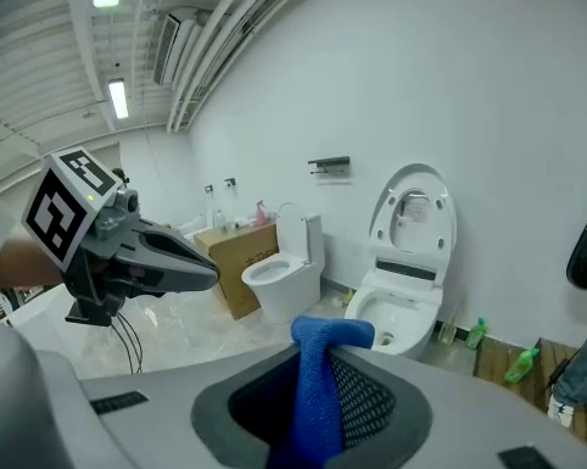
Comparing the spot at pixel (314, 222) and the spot at pixel (458, 280), the smaller distance from the camera belongs to the spot at pixel (458, 280).
The spot at pixel (177, 267) and the spot at pixel (314, 222) sit about 1.137 metres from each other.
Depth-wise, of the spot at pixel (212, 358) and the spot at pixel (387, 283), the nearer is the spot at pixel (387, 283).
From the camera's viewpoint, the farther of the spot at pixel (236, 95) and the spot at pixel (177, 267) is the spot at pixel (236, 95).
The spot at pixel (439, 330) lies at roughly 0.874 metres from the camera.
